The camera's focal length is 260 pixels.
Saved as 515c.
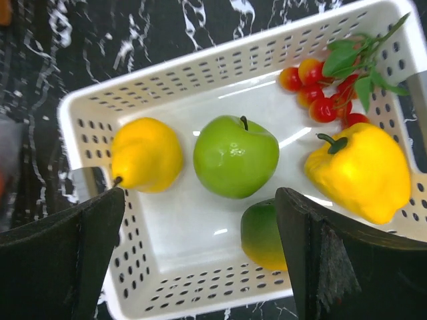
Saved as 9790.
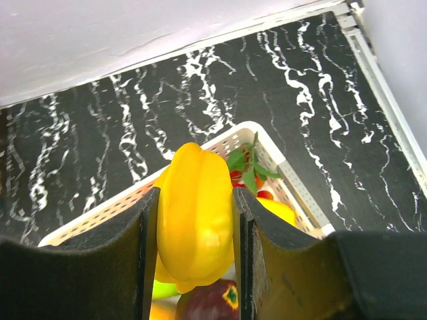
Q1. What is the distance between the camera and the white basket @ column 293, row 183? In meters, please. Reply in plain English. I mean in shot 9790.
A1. It's about 0.28 m away.

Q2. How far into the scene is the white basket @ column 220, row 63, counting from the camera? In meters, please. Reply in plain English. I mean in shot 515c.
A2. Roughly 0.23 m from the viewpoint.

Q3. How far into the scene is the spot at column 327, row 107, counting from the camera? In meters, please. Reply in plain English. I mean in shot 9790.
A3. The camera is 0.39 m from the spot at column 327, row 107.

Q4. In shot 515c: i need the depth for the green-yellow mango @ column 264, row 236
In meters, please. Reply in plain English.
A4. 0.22 m.

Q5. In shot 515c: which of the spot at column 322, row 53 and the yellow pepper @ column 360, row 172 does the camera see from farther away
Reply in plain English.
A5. Probably the spot at column 322, row 53.

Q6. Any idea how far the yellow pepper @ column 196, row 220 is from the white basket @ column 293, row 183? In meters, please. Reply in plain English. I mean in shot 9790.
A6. It comes to 0.18 m.

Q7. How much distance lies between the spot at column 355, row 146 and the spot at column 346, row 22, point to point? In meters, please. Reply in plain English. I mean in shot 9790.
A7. Estimated: 0.22 m.

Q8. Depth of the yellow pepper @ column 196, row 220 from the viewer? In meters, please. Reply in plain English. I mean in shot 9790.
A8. About 0.13 m from the camera.

